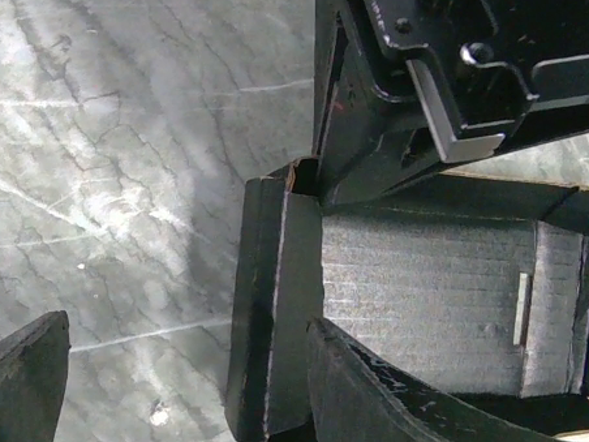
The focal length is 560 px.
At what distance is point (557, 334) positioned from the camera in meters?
0.25

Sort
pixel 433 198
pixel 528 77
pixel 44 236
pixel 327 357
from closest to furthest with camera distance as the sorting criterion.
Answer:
1. pixel 528 77
2. pixel 327 357
3. pixel 44 236
4. pixel 433 198

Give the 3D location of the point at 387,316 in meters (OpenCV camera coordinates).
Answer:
(0.034, 0.036, 0.216)

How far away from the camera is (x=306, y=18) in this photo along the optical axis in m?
0.20

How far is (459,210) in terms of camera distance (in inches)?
8.89

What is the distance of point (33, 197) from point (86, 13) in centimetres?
5.8

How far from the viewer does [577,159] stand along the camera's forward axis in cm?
25.7

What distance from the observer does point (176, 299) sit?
18.0 centimetres

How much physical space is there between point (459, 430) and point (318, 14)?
0.369 ft

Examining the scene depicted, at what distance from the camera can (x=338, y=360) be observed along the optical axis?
11.2cm

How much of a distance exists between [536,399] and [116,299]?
0.579ft

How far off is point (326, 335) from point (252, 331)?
0.143ft

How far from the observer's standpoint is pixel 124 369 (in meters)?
0.17

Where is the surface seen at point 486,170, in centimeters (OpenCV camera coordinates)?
(7.4, -1.9, 23.5)

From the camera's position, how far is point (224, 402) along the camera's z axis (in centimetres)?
18.8

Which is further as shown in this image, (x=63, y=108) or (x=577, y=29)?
(x=63, y=108)

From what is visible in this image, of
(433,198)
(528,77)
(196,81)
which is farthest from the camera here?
(433,198)

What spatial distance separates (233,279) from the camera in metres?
0.19

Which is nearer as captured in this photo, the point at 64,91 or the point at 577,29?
the point at 577,29

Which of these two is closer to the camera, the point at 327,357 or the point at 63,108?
the point at 327,357

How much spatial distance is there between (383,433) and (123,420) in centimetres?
11.6

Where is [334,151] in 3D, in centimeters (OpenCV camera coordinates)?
(1.0, -1.8, 15.4)

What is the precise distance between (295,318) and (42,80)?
103mm
